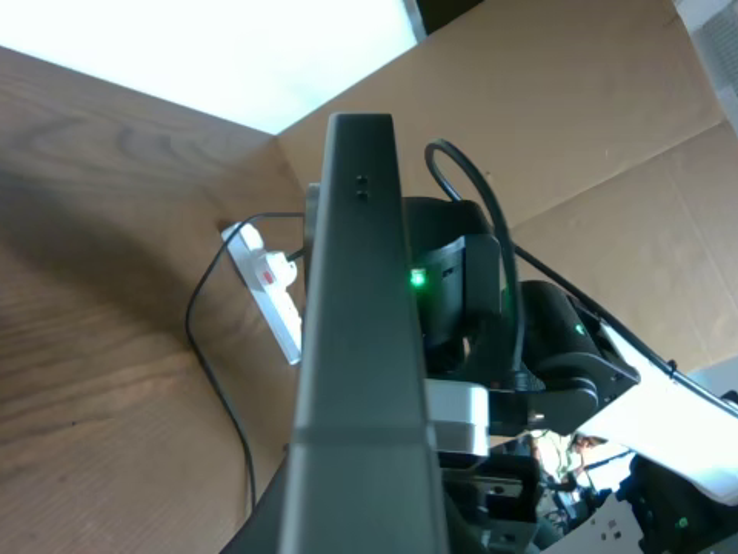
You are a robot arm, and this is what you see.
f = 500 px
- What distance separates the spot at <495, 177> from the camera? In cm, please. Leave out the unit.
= 95.5
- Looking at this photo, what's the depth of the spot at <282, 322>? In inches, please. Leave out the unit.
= 26.6
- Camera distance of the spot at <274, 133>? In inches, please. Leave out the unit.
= 42.6
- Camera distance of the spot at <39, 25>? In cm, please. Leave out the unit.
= 47.1
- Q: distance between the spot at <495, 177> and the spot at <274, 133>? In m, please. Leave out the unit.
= 0.480
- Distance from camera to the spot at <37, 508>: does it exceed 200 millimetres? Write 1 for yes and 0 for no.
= 1
